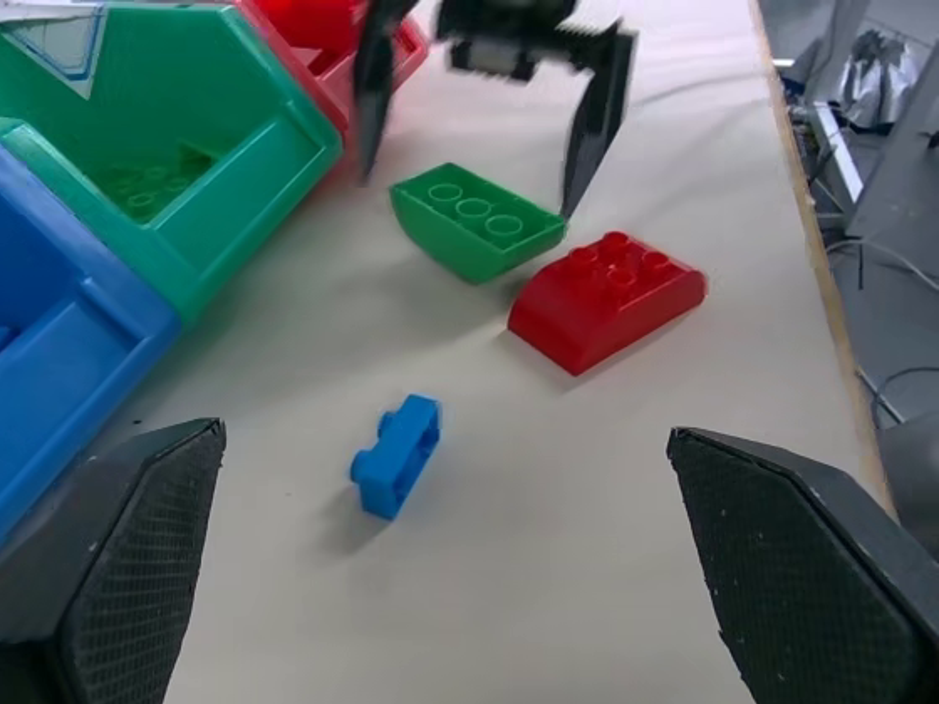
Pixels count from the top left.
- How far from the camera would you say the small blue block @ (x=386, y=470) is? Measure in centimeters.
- 16.5 centimeters.
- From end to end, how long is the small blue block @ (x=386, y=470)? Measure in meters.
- 0.034 meters.
